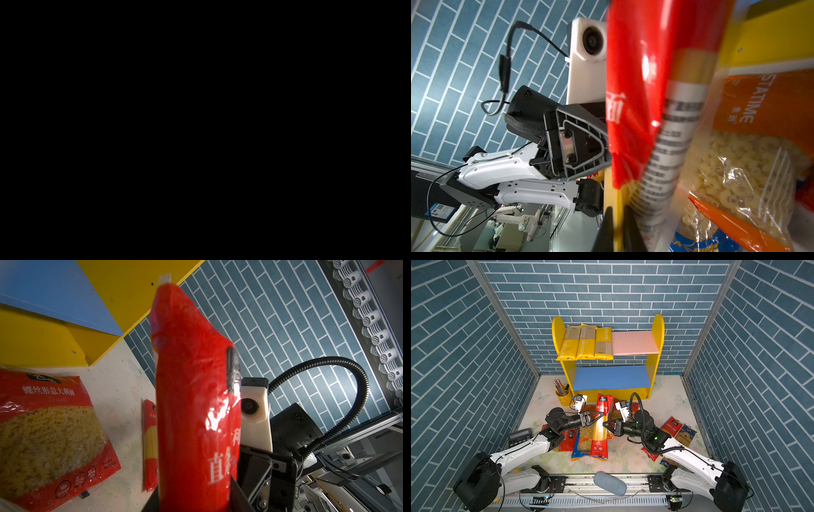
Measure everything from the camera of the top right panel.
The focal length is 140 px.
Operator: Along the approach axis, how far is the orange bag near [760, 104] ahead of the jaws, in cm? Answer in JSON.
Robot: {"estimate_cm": 13.9}
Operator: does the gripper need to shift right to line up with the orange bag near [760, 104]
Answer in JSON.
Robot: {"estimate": true}
